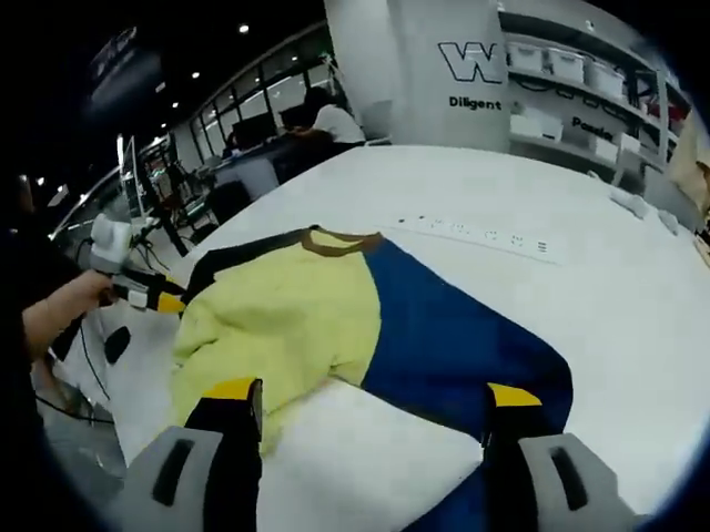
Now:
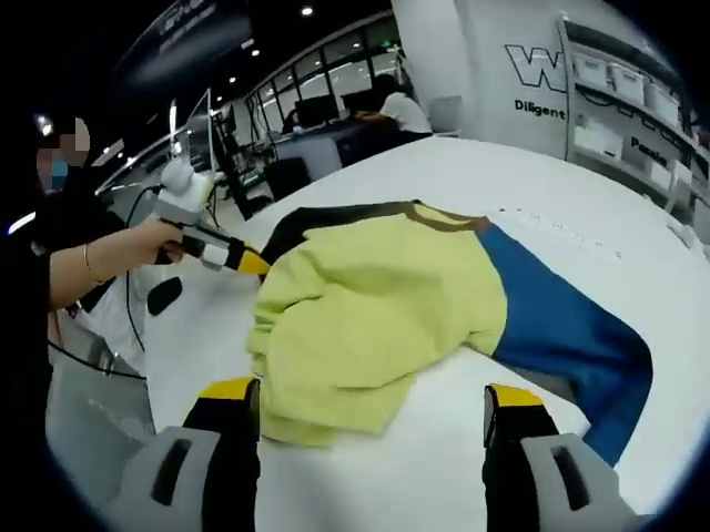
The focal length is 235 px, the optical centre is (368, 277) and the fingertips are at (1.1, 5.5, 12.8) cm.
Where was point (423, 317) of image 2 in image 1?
[297, 352]
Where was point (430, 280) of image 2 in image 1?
[309, 313]
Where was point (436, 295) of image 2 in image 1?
[312, 328]
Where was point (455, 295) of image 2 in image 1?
[330, 326]
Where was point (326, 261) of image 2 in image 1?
[219, 306]
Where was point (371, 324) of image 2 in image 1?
[255, 362]
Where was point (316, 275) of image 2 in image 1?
[213, 319]
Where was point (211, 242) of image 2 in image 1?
[133, 287]
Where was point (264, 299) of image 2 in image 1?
[177, 345]
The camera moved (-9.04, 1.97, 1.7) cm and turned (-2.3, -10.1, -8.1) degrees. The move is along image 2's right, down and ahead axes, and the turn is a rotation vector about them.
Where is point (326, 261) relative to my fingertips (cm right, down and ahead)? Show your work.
Match in image 1: (219, 306)
Lens distortion: too large to triangulate
Estimated depth: about 25.1 cm
Right of the camera = (x - centre x) * depth / focal length = (326 - 368) * 25.1 / 235 = -4.5 cm
Down from the camera = (y - centre y) * depth / focal length = (261 - 277) * 25.1 / 235 = -1.7 cm
Offset = (right, down, depth) - fingertips = (-4.5, -1.7, 25.1) - (1.1, 5.5, 12.8) = (-5.6, -7.2, 12.3) cm
Between the fingers? no
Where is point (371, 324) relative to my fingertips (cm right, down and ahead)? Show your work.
Match in image 1: (255, 362)
Lens distortion: too large to triangulate
Estimated depth: about 21.6 cm
Right of the camera = (x - centre x) * depth / focal length = (371 - 368) * 21.6 / 235 = 0.3 cm
Down from the camera = (y - centre y) * depth / focal length = (324 - 277) * 21.6 / 235 = 4.3 cm
Offset = (right, down, depth) - fingertips = (0.3, 4.3, 21.6) - (1.1, 5.5, 12.8) = (-0.8, -1.2, 8.8) cm
Between the fingers? no
